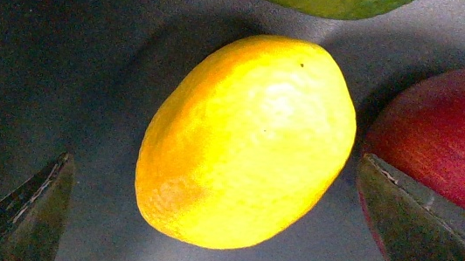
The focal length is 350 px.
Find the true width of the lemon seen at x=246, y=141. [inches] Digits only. 3.0
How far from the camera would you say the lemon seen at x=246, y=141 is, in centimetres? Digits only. 9.4
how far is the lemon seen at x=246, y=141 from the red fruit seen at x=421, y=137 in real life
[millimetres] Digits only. 49
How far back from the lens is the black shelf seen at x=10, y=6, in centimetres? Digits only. 13.7
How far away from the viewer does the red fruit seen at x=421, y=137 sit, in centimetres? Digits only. 9.6
